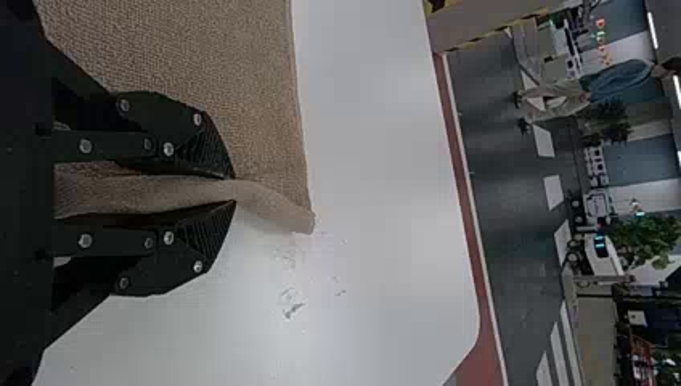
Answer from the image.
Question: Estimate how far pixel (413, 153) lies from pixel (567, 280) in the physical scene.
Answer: 652 centimetres

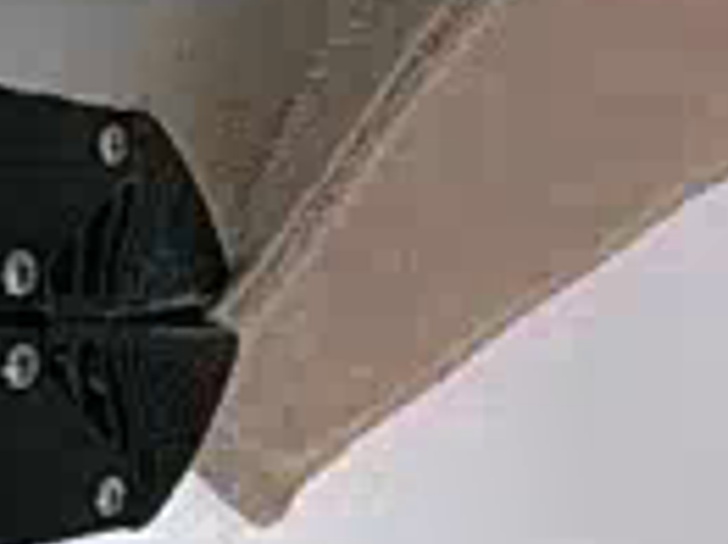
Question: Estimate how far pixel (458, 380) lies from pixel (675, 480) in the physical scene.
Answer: 16 centimetres

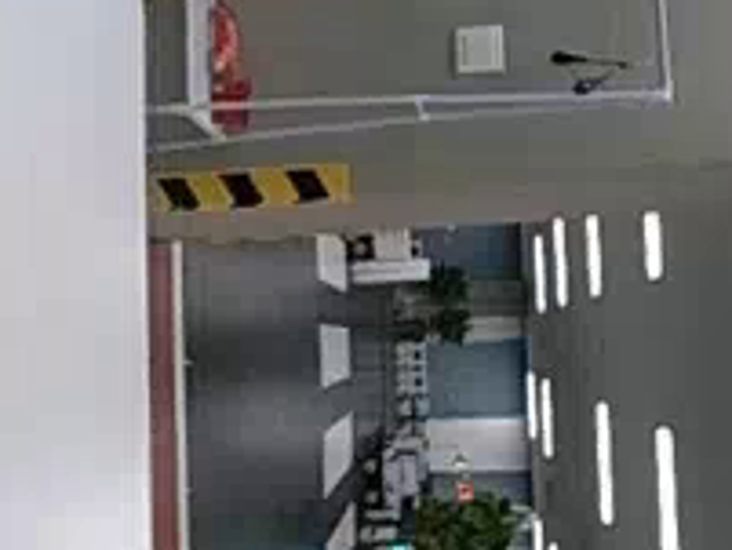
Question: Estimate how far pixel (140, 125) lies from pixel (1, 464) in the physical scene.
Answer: 30 centimetres

